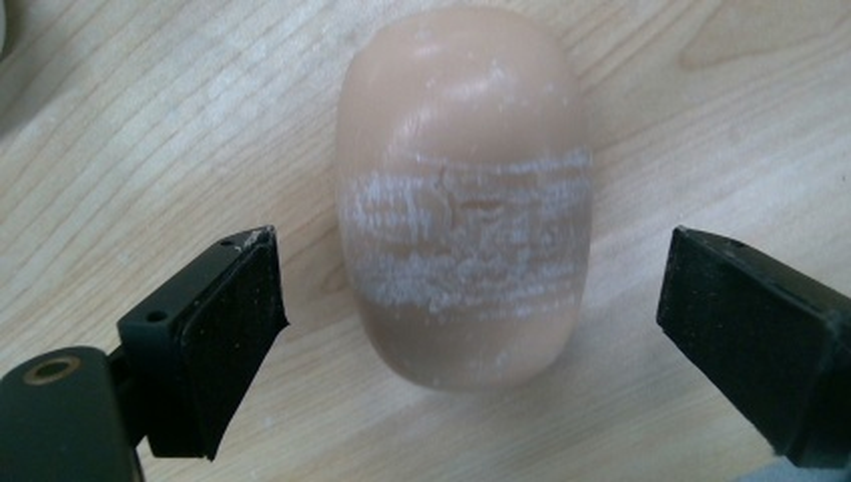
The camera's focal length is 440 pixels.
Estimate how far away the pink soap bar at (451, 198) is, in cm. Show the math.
Actual size ≈ 5.7 cm
Edges: (336, 198), (591, 198)
Size in the image = 591 − 336 = 255 px
Depth = focal length × actual size / size in the image = 440 × 5.7 / 255 = 9.8 cm
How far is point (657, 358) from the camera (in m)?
0.129
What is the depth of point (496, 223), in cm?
9.2
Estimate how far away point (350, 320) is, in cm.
13.0
